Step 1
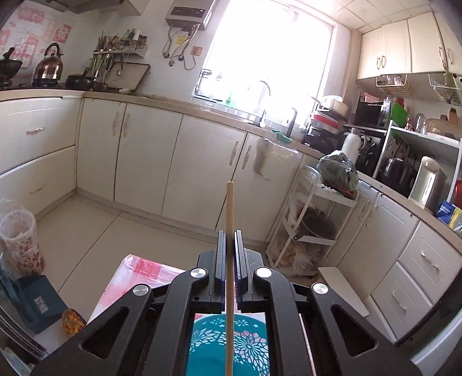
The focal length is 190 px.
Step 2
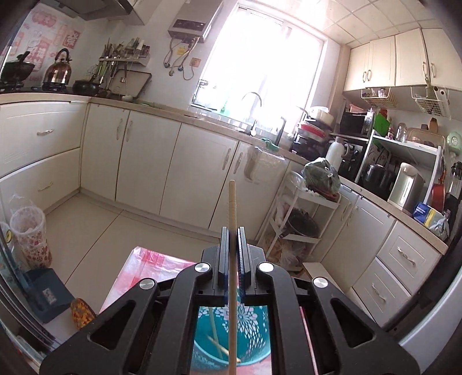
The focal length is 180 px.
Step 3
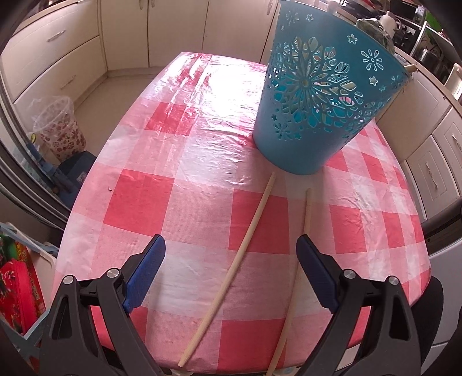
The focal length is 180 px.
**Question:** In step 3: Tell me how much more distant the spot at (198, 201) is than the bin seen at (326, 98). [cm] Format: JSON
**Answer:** {"answer_cm": 5.0}

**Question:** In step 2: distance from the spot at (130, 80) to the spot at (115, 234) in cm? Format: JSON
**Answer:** {"answer_cm": 130.9}

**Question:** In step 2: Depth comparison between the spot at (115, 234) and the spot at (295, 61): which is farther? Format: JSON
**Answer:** {"answer": "spot at (295, 61)"}

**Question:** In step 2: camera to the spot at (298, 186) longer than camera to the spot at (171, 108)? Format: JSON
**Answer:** {"answer": false}

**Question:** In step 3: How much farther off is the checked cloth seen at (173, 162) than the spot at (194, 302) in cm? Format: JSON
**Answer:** {"answer_cm": 5.8}

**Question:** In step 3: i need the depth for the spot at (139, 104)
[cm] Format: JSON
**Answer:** {"answer_cm": 19.5}

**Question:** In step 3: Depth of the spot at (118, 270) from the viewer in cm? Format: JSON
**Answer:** {"answer_cm": 6.6}

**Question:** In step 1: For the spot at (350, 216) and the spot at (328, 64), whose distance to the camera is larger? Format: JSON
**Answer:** {"answer": "spot at (328, 64)"}

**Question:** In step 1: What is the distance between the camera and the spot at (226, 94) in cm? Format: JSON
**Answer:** {"answer_cm": 143.0}

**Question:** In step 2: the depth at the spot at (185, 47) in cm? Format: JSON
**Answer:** {"answer_cm": 121.6}

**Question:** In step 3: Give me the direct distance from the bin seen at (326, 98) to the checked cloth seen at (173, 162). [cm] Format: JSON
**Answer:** {"answer_cm": 14.4}

